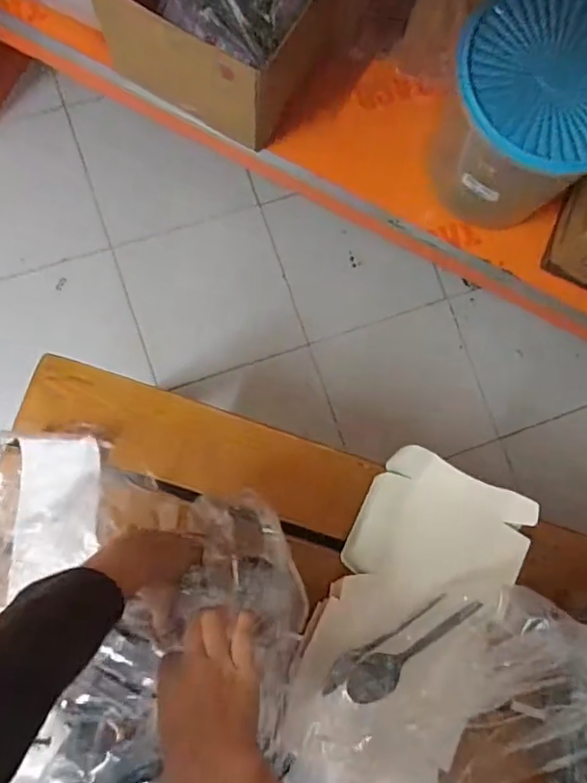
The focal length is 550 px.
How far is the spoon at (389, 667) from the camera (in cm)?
54.1
